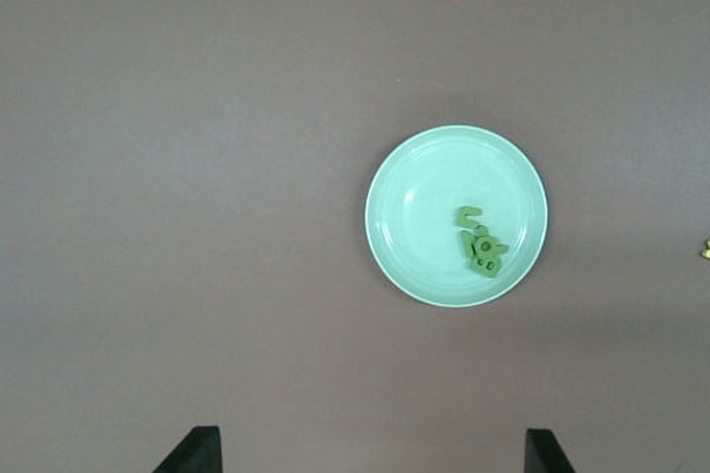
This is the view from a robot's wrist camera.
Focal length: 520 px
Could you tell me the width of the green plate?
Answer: Looks like 19.9 cm.
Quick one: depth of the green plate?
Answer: Roughly 58.1 cm.
